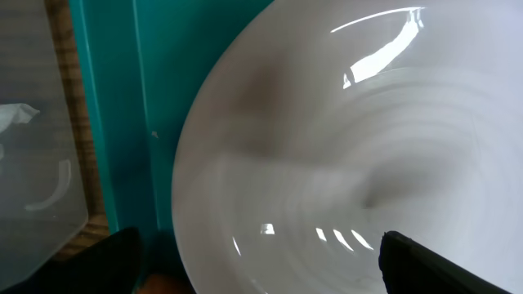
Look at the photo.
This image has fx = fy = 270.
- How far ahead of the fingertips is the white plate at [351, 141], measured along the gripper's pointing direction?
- Approximately 2.4cm
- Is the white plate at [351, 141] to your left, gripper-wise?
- No
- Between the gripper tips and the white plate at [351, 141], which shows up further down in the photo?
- The gripper tips
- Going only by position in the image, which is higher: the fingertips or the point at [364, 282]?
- The fingertips
